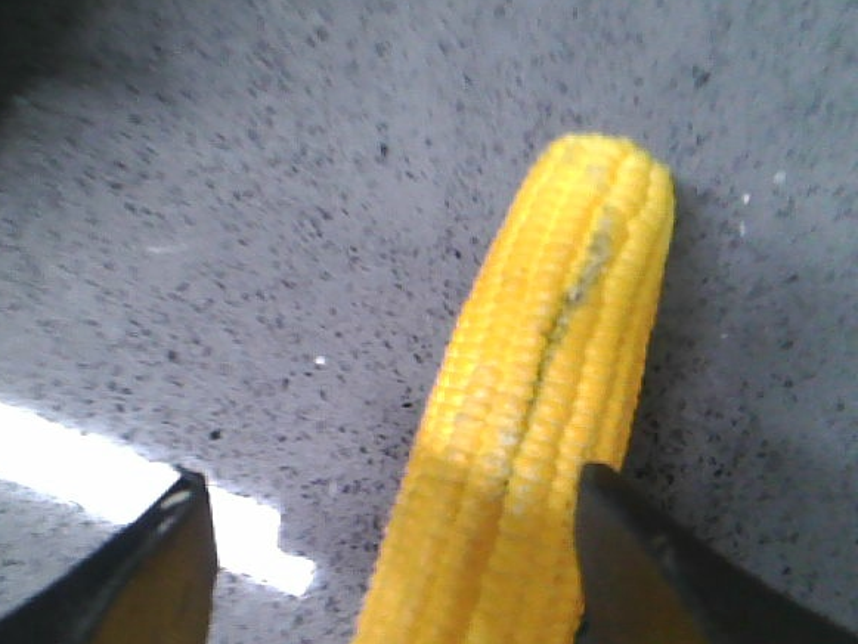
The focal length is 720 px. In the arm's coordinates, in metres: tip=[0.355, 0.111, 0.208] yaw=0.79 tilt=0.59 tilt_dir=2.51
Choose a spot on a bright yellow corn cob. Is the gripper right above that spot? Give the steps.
Bright yellow corn cob: pixel (471, 610)
Where the gripper would land: (415, 509)
Offset right in the image: about 0.011 m
Offset up in the image: about -0.021 m
Image right, in the arm's axes = (cos(yaw), sin(yaw)) = (cos(0.79), sin(0.79)) = (0.704, 0.710)
Image up, in the arm's axes = (-sin(yaw), cos(yaw)) = (-0.710, 0.704)
Move = offset right * image right + offset up * image up = 0.011 * (0.704, 0.710) + (-0.021) * (-0.710, 0.704) = (0.023, -0.007) m
New position = tip + move = (0.355, 0.111) + (0.023, -0.007) = (0.378, 0.104) m
Length of the move = sqrt(0.023^2 + (-0.007)^2) = 0.024 m
Lined up (within 0.02 m)? 0.024 >= 0.02, so no
